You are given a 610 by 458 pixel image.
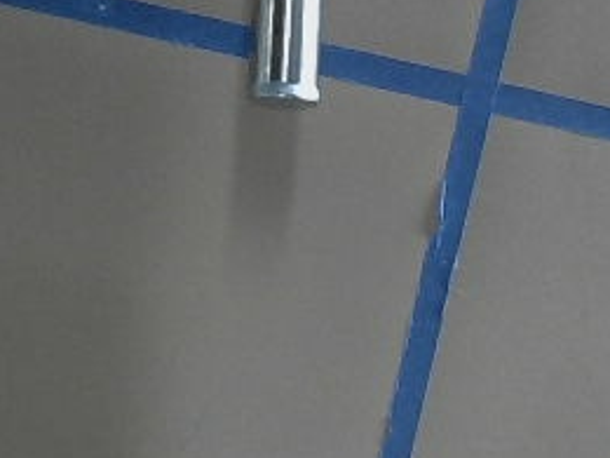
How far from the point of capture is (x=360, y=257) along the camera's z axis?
13.36 inches

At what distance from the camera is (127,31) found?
0.33 meters

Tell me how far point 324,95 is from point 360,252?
50 mm

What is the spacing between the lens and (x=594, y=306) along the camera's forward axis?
341mm

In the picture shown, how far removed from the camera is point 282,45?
280 mm

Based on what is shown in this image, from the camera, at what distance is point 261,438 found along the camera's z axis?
0.34m

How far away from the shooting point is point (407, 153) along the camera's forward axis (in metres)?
0.34

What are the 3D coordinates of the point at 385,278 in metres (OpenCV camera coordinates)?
(0.025, 0.016, 0.340)

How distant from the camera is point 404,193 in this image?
338 mm

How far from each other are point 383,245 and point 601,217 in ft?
0.23

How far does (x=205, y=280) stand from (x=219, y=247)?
1.1 cm

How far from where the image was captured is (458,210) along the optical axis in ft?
1.11

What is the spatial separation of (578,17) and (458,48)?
38 mm

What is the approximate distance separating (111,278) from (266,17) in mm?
103

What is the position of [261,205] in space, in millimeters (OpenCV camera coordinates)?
(-13, -7, 338)

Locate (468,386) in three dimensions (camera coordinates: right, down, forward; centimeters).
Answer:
(5.2, 5.0, 34.2)

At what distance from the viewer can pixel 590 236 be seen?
340mm
